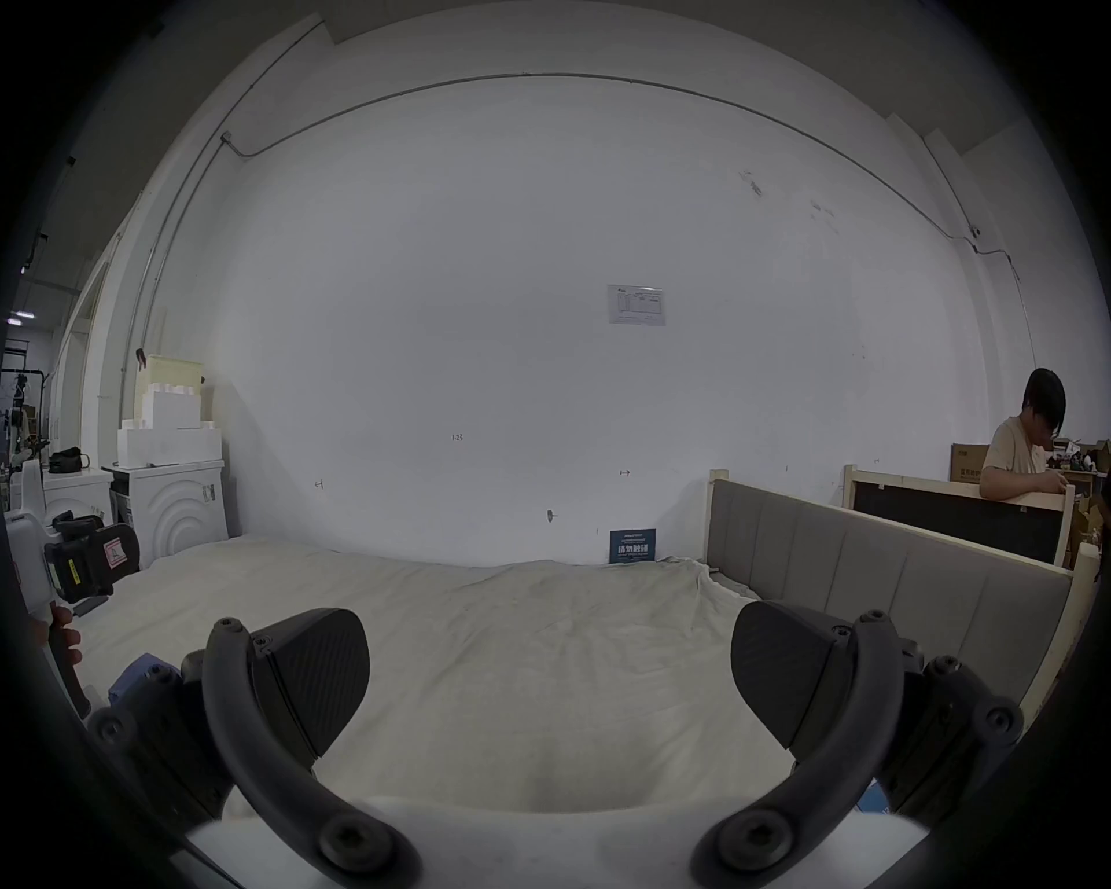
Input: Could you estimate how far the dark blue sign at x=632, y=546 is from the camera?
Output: 118.2 centimeters
